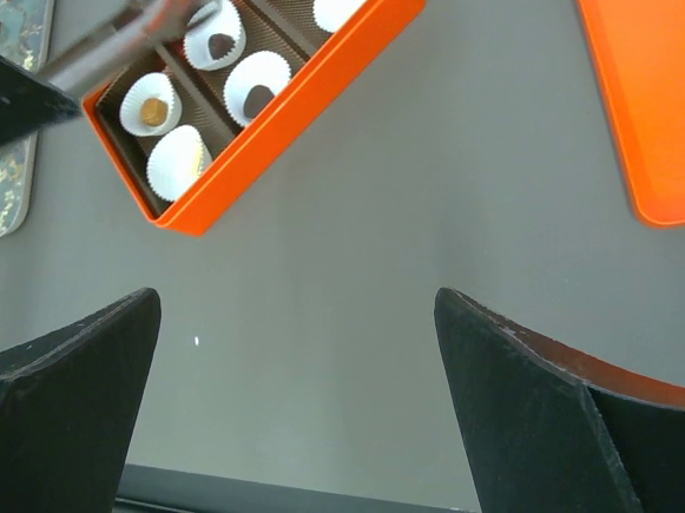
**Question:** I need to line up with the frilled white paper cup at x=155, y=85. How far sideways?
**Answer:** 16.1 centimetres left to line up with the frilled white paper cup at x=155, y=85.

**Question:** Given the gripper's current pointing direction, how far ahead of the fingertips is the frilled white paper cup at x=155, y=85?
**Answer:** 36.5 centimetres from the fingertips.

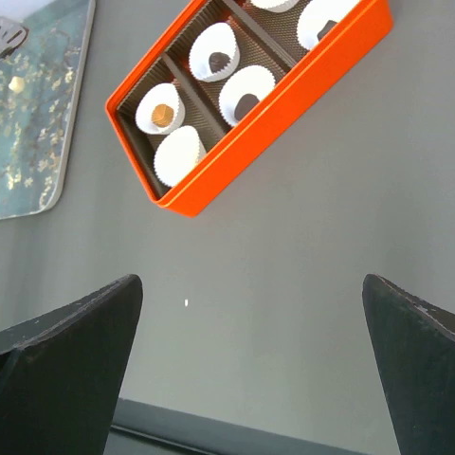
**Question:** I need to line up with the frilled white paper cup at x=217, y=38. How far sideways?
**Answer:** 4.9 centimetres left to line up with the frilled white paper cup at x=217, y=38.

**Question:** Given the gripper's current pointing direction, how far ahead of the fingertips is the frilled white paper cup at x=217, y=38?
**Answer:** 40.5 centimetres from the fingertips.

